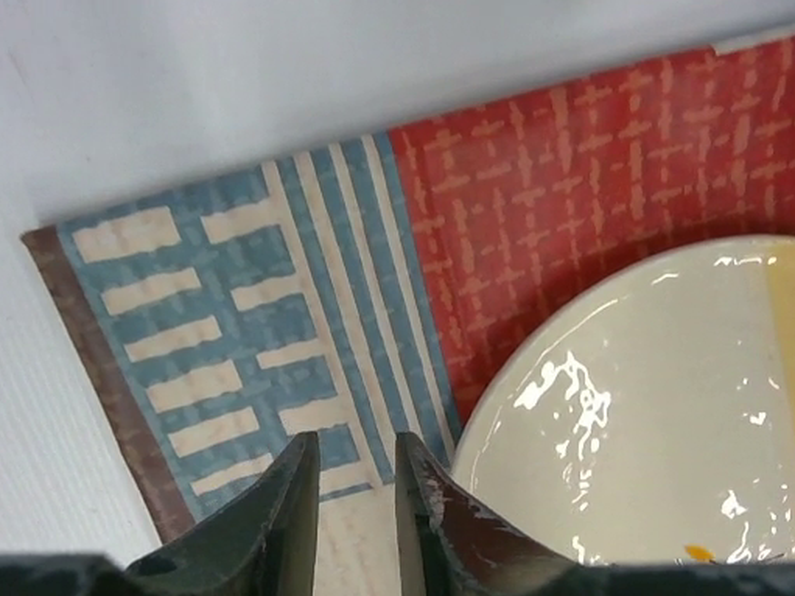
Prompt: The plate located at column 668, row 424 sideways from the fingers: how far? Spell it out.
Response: Right twelve centimetres.

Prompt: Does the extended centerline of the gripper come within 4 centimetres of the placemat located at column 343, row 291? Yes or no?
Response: Yes.

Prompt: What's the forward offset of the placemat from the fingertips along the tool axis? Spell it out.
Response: Seven centimetres.

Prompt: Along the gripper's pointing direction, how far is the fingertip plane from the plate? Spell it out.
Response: Five centimetres.

